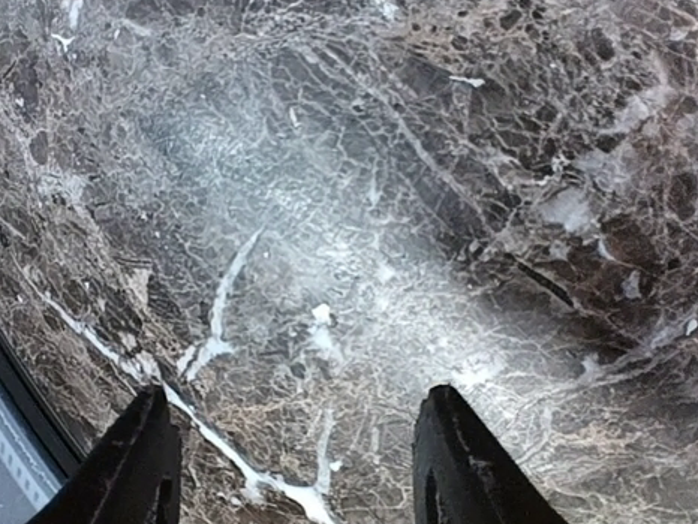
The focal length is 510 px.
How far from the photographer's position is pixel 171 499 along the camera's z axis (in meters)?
0.087

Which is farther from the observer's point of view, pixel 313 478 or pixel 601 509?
pixel 313 478

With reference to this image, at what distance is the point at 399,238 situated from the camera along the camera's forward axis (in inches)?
5.42

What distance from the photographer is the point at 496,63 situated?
116 millimetres

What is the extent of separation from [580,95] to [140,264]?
16.1cm

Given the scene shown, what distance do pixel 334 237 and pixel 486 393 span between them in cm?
6.2

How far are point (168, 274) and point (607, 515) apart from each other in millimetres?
168

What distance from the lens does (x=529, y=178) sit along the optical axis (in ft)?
0.391

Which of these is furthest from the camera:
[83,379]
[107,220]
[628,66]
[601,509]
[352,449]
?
[83,379]

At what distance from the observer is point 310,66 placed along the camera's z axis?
0.449ft

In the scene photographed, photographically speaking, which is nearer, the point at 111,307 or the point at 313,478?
the point at 313,478

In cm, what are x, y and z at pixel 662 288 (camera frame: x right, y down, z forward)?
(7.7, 0.7, 11.0)

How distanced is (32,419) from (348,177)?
0.251m

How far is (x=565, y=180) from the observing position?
0.115m

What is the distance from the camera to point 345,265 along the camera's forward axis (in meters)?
0.148

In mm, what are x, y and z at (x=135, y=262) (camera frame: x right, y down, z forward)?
(-82, 1, 187)

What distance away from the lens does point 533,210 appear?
12.1 centimetres

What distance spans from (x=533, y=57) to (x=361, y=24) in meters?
0.047

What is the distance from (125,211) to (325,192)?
8.8 cm

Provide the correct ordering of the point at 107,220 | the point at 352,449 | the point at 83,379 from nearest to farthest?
the point at 352,449, the point at 107,220, the point at 83,379

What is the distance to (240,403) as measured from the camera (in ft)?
0.588

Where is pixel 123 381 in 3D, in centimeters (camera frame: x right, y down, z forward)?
(-9.9, 5.4, 20.8)

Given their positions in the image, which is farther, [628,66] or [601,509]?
[601,509]
